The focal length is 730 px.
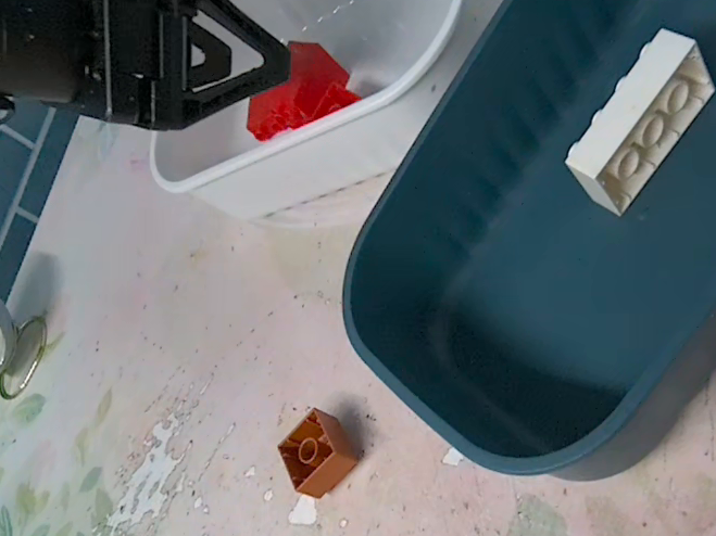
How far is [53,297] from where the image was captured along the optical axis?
0.694 m

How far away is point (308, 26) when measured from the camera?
570mm

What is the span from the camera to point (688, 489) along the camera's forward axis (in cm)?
27.4

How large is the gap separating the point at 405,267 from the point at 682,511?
0.166 m

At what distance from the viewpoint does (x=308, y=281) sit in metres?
0.472

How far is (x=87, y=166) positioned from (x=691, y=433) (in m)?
0.621

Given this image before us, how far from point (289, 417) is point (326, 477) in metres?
0.062

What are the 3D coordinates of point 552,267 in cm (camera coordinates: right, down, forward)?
(9.5, 0.3, 35.6)

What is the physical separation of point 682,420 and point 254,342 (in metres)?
0.279

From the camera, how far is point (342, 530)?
1.228 feet

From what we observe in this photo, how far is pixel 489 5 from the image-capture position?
41.2 cm

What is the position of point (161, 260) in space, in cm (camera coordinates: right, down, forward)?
(-15.1, 0.2, 59.6)

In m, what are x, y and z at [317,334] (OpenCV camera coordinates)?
(-0.023, 0.042, 0.447)

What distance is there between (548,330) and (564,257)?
35mm

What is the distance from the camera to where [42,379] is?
64.8 centimetres

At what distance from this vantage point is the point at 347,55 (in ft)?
1.756

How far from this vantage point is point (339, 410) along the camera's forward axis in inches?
16.15
